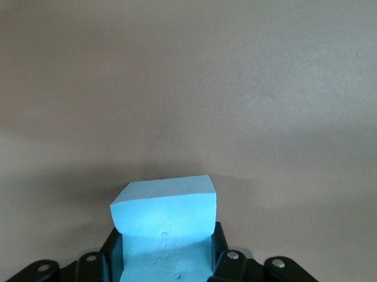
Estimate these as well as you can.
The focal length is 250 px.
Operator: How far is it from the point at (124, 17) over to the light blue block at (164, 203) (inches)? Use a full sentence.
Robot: The direct distance between the point at (124, 17) and the light blue block at (164, 203) works out to 6.1 inches.
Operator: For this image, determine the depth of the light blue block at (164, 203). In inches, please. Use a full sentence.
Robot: Along the camera's viewing axis, the light blue block at (164, 203) is 5.2 inches out.
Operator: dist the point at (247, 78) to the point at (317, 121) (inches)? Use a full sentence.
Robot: The point at (247, 78) and the point at (317, 121) are 2.6 inches apart.
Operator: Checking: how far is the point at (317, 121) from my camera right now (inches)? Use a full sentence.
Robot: From the viewpoint of this photo, the point at (317, 121) is 7.7 inches away.
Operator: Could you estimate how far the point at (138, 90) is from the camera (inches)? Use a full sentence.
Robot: The distance between the camera and the point at (138, 90) comes out to 7.9 inches.
